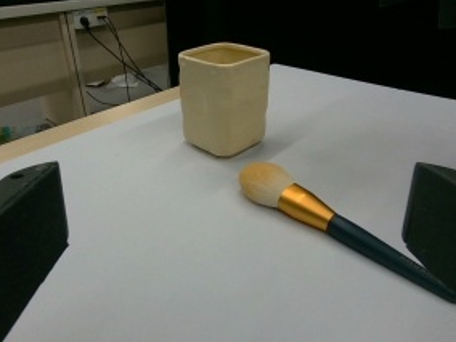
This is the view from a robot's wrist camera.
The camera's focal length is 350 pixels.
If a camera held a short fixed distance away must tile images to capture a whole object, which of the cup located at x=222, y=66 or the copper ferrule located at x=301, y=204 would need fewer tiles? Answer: The copper ferrule
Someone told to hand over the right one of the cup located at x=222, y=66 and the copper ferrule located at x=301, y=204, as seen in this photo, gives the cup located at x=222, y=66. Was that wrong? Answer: Yes
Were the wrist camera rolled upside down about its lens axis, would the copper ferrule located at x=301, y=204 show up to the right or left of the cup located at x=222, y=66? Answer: Left
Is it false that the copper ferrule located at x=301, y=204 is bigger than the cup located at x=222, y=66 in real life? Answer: Yes
